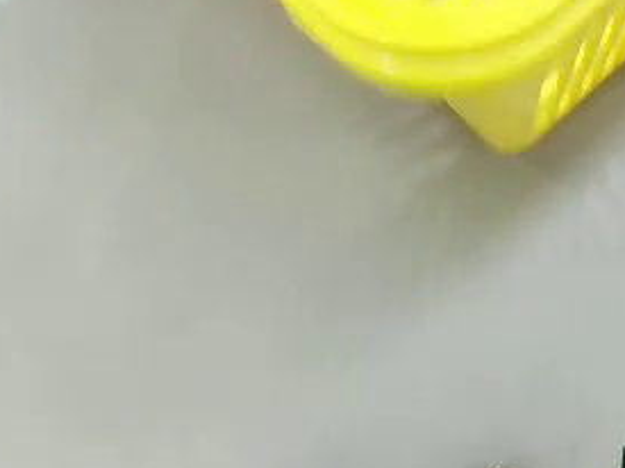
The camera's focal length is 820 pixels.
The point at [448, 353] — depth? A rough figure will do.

12 inches

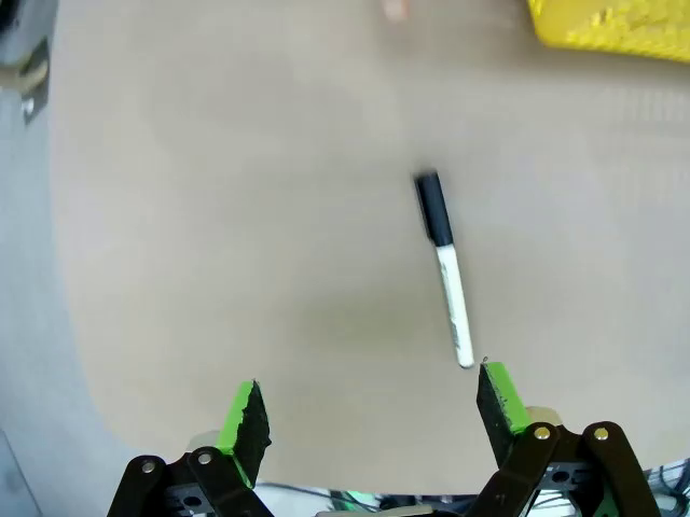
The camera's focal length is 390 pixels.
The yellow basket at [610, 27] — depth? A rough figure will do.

6 inches

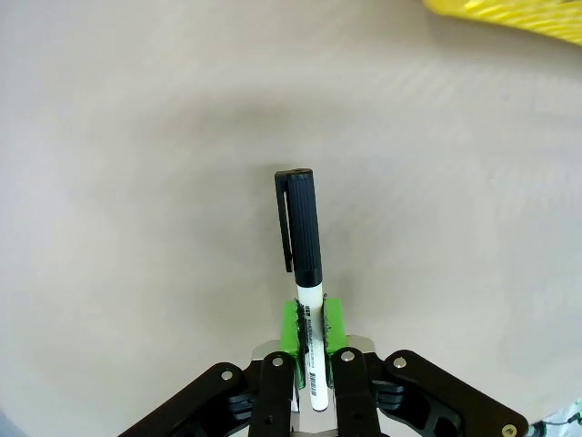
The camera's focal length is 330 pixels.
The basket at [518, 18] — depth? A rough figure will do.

4 inches

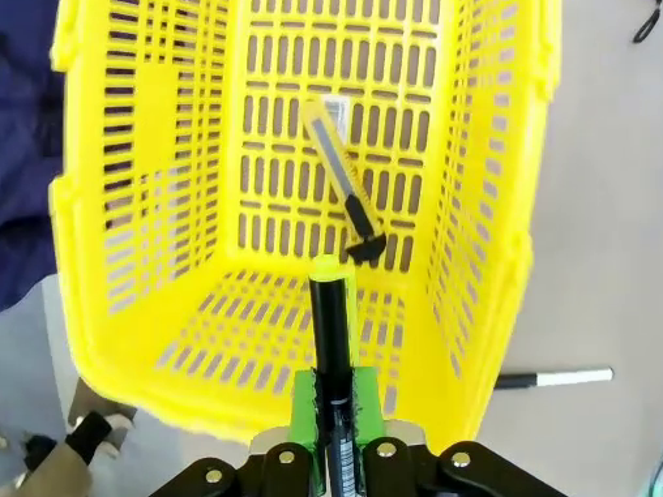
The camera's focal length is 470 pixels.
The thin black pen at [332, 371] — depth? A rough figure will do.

5 inches

